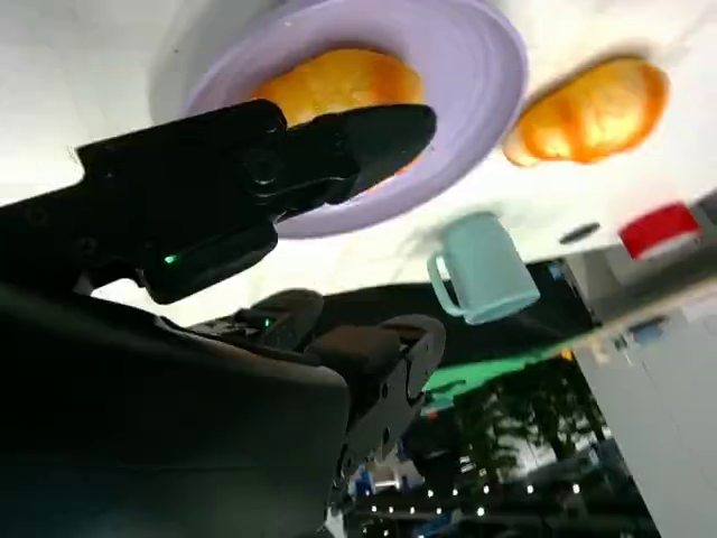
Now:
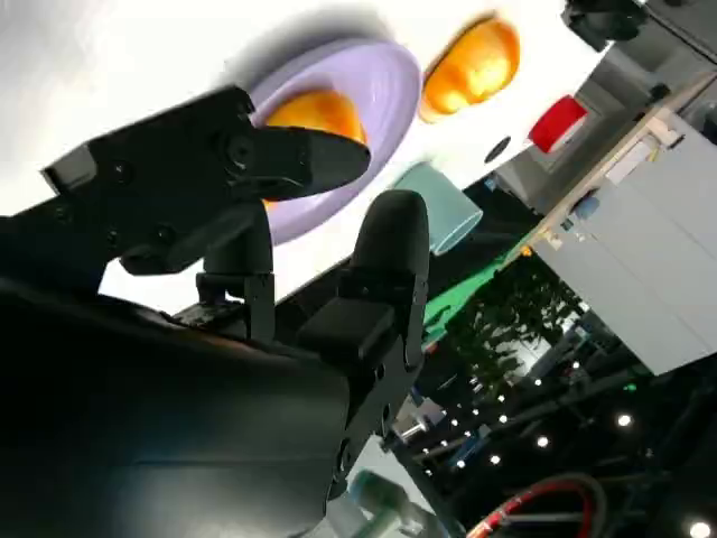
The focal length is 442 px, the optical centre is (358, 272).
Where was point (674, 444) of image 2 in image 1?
out of view
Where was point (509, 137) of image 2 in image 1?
[597, 224]
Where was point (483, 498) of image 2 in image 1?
out of view
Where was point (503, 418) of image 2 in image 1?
[481, 511]
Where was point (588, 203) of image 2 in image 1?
[651, 330]
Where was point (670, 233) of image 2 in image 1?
out of view
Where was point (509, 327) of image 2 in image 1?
[520, 423]
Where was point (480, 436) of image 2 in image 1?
[450, 520]
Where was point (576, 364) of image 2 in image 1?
[576, 489]
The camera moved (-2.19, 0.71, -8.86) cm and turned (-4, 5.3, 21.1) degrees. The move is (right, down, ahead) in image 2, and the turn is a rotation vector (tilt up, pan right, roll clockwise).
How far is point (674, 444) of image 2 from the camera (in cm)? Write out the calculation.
In image 1: out of view, so can't triangulate
Depth by eye ~ 376.9 cm
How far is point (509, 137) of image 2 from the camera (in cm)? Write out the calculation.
In image 1: (597, 224)
Lens distortion: small
Corrected for the turn = (597, 224) rotated by (4, -5.3, -21.1) degrees = (513, 122)
Disparity in y = 122 - 137 = -15 px
Pixels from centre = 122 - 272 = -150 px
Depth = (focal length * move down - pixels from centre * move ahead) / disparity = (442 * 0.71 - (-150) * (-8.86)) / (-15) = (313.82 - 1329) / (-15) = -1015.18 / (-15) = 67.7 cm
